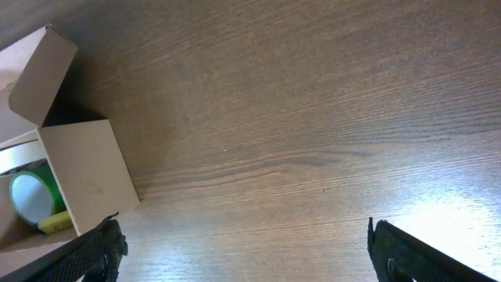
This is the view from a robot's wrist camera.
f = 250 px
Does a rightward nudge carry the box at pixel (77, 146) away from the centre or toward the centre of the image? Toward the centre.
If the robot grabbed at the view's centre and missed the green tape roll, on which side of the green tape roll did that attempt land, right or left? Right.
